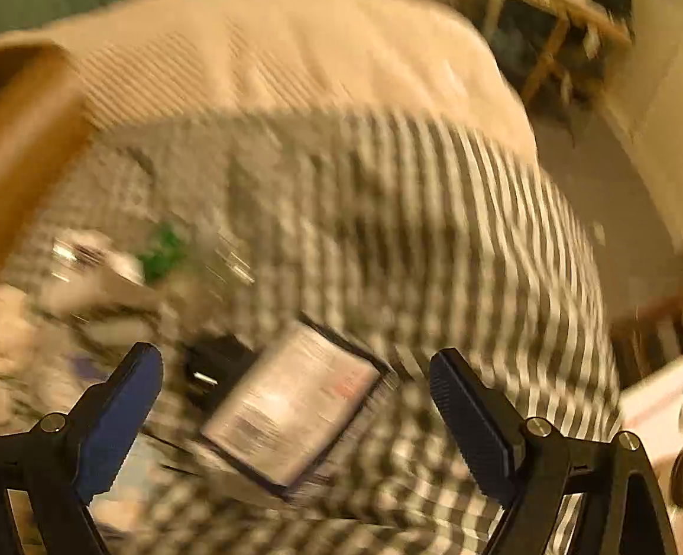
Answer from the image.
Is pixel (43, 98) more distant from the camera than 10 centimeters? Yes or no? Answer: yes
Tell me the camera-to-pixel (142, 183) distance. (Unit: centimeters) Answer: 31.4 centimeters
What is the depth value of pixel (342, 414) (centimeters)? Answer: 21.7 centimeters
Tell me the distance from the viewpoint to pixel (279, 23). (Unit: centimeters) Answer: 38.5 centimeters
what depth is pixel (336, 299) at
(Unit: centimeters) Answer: 29.2 centimeters
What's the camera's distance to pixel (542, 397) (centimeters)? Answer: 21.7 centimeters
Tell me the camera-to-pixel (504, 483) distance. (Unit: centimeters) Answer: 7.0 centimeters
